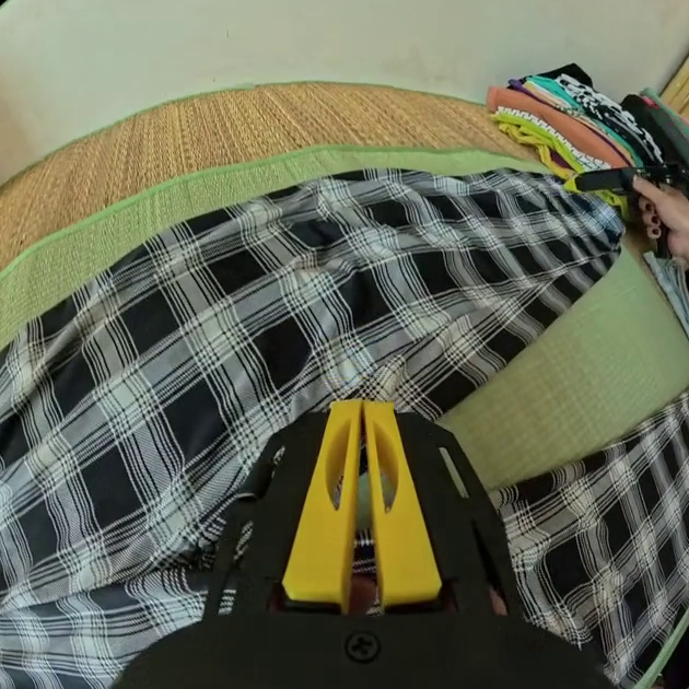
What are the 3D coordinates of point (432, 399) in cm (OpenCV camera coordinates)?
(5.8, 3.5, 19.5)

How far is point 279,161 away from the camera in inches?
12.64

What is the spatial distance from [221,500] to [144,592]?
0.231 ft

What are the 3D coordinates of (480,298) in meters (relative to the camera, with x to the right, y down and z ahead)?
(0.115, -0.044, 0.252)

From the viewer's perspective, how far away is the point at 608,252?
369 millimetres

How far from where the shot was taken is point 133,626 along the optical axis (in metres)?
0.095

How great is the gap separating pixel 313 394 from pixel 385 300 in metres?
0.091

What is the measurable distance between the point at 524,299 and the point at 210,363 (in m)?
0.271

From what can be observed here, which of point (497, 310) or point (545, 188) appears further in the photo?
point (545, 188)

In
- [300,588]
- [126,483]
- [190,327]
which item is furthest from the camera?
[190,327]

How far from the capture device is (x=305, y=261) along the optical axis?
23.9 centimetres

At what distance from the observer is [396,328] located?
0.720 ft

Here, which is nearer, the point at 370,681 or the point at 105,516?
the point at 370,681

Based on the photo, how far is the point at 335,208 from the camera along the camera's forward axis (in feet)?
0.894

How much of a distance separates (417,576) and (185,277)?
0.238 meters

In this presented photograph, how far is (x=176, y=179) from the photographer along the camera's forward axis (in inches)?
11.33

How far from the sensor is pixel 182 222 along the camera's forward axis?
0.242 metres

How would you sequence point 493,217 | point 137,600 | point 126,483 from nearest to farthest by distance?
point 137,600 < point 126,483 < point 493,217

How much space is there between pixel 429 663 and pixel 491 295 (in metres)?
0.271

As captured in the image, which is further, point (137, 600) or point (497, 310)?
point (497, 310)

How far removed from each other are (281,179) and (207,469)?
0.282m

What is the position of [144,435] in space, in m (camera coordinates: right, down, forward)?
(-0.123, 0.049, 0.161)

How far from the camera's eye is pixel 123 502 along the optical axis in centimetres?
13.8
